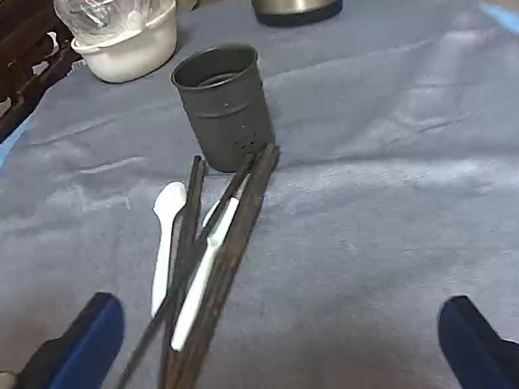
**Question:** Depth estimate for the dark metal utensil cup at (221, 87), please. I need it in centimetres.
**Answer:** 33.8 centimetres

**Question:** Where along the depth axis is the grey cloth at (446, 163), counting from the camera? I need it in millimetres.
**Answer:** 357 millimetres

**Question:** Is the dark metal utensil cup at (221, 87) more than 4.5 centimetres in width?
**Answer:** Yes

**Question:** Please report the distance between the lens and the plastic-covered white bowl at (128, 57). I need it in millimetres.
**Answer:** 584 millimetres

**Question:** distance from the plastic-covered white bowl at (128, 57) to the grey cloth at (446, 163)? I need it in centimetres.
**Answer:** 47.9 centimetres

